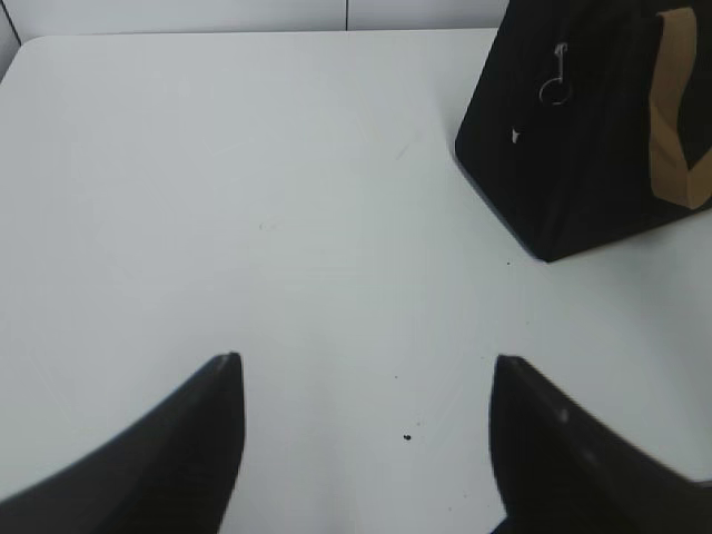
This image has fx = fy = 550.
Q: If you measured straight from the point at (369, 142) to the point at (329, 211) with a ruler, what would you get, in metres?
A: It comes to 0.105 metres.
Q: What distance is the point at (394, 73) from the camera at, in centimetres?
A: 62.9 centimetres from the camera.
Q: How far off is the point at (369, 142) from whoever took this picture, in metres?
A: I'd estimate 0.543 metres.
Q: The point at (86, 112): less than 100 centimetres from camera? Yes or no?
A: yes
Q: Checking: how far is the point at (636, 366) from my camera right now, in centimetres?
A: Roughly 38.2 centimetres.
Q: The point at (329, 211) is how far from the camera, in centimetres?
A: The point at (329, 211) sits about 47.6 centimetres away.
